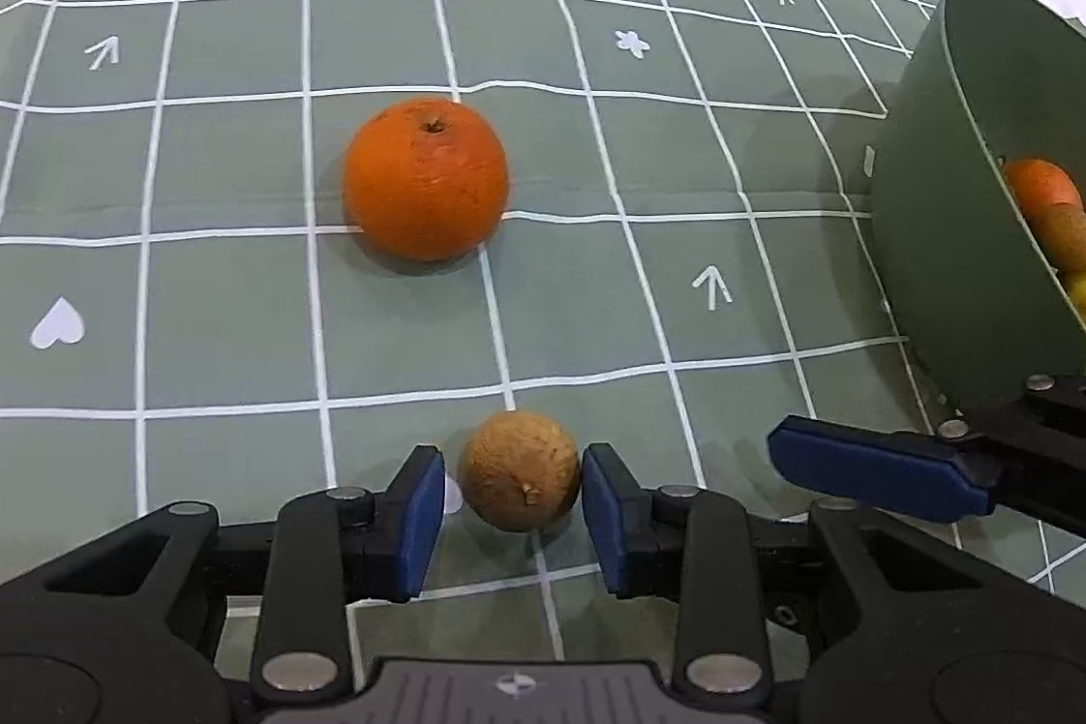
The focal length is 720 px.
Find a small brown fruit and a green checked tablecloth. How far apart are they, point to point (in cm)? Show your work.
Small brown fruit: at (520, 483), depth ≈ 15.1 cm
Green checked tablecloth: at (26, 186), depth ≈ 17.7 cm
Offset in the image plane ≈ 16.3 cm
Depth offset = 17.7 - 15.1 = 2.6 cm
Straight-line distance = sqrt(offset in the image plane^2 + depth offset^2) = sqrt(16.3^2 + 2.6^2) = 16.5 cm
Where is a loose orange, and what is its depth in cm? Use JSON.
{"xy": [425, 177], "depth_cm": 17.5}
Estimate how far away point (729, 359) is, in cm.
20.8
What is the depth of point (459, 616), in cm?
15.9
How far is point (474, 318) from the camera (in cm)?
19.5
